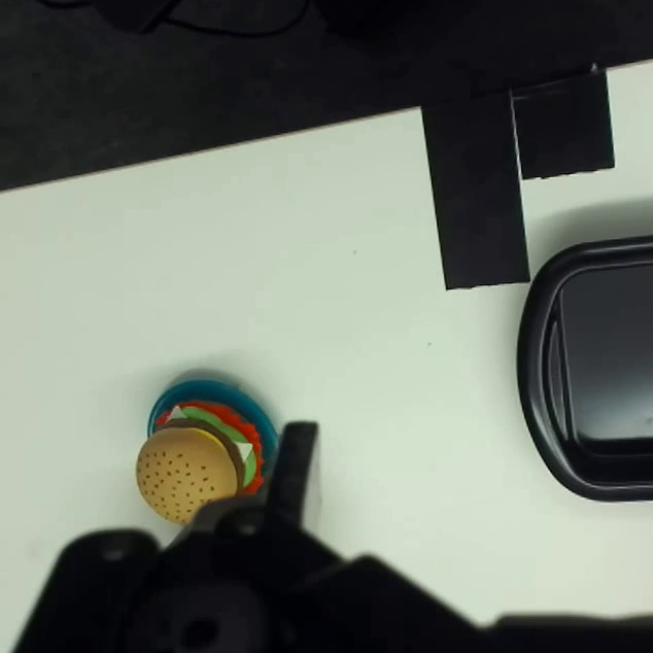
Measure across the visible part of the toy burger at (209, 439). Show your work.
Physical size ≈ 9.4 cm
Edge pixels: (183, 523), (228, 384)
Size in the image = sqrt((228 - 183)^2 + (523 - 384)^2) = 146 px
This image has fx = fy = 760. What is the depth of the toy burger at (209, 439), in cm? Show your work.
Distance from the camera = focal length * physical size / size in the image = 760 * 9.4 / 146 = 48.9 cm
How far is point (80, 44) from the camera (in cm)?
138.1
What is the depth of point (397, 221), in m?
0.453
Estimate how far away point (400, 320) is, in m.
0.471
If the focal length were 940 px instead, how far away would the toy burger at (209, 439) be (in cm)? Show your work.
Distance from the camera = focal length * physical size / size in the image = 940 * 9.4 / 146 = 60.5 cm
